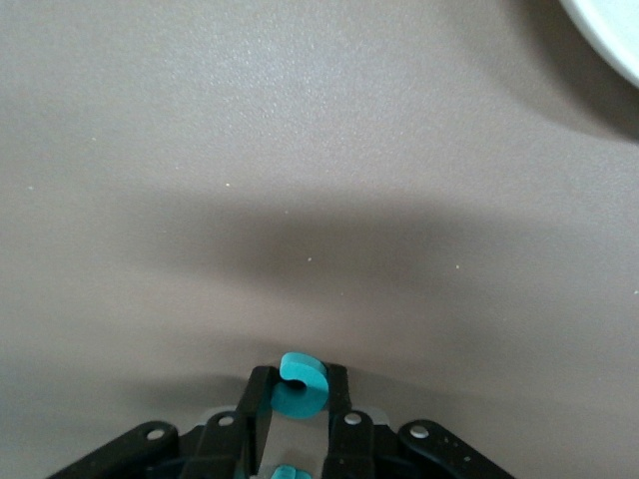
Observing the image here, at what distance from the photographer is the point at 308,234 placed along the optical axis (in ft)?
0.47

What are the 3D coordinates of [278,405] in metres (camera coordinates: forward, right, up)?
(0.145, -0.017, -0.061)

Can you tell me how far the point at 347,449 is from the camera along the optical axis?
0.10 meters

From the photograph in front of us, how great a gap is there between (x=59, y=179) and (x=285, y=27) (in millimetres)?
97

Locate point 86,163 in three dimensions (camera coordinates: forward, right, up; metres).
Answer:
(0.138, -0.085, 0.029)

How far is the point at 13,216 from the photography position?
0.14 meters

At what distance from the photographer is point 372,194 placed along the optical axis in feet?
0.46

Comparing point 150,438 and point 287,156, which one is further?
point 287,156

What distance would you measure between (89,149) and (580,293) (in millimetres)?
191

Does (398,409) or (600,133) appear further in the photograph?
(398,409)

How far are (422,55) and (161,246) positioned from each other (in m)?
0.12

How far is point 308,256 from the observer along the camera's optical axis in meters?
0.14

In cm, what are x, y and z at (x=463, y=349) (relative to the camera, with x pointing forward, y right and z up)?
(15.3, 5.6, -4.2)

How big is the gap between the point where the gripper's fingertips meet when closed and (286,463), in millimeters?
32

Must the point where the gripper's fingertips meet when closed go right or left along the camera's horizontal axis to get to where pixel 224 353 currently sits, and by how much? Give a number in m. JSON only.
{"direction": "left", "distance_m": 0.029}

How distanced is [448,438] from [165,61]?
0.15 m

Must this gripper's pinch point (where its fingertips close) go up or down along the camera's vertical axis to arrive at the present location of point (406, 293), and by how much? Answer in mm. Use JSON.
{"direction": "up", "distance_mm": 43}

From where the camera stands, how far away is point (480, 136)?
136mm

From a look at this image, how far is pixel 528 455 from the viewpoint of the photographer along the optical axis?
164mm

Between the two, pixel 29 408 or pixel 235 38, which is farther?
pixel 29 408

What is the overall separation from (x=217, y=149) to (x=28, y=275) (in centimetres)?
8.9

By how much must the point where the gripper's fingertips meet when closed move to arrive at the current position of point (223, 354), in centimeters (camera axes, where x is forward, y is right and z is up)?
(-1.1, -2.9, 1.8)

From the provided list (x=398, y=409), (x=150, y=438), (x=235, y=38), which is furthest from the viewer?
(x=398, y=409)

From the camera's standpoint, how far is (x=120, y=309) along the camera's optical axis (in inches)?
5.89

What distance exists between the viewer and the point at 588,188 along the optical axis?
13.9 centimetres

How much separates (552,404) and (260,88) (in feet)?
0.56

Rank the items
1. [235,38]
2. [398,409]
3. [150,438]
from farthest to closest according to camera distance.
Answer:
[398,409]
[235,38]
[150,438]
